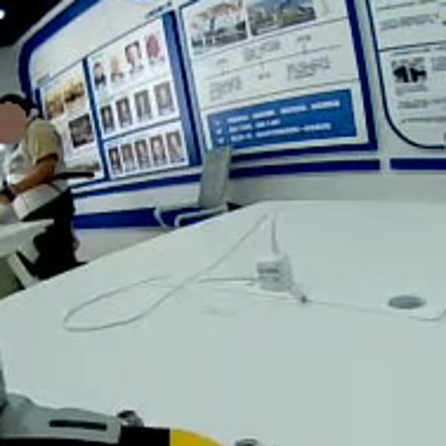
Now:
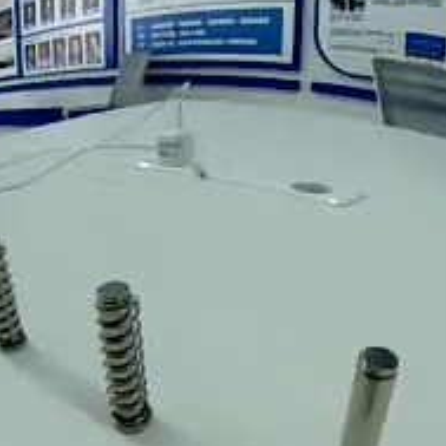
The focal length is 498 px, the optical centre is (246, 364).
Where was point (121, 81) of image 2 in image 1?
[207, 178]
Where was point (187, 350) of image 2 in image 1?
out of view
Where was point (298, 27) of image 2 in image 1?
[368, 105]
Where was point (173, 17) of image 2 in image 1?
[247, 110]
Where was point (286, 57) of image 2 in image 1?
[362, 137]
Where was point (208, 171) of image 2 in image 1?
[308, 294]
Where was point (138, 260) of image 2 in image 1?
[257, 403]
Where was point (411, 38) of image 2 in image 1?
out of view
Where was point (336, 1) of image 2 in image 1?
[398, 73]
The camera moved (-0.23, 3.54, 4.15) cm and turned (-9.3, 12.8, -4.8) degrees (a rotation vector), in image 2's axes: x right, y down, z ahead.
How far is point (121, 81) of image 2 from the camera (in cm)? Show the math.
In image 1: (207, 178)
Lens distortion: too large to triangulate
Estimated depth ~ 240.6 cm
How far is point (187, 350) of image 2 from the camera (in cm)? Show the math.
In image 1: out of view, so can't triangulate
Estimated depth ~ 23.5 cm
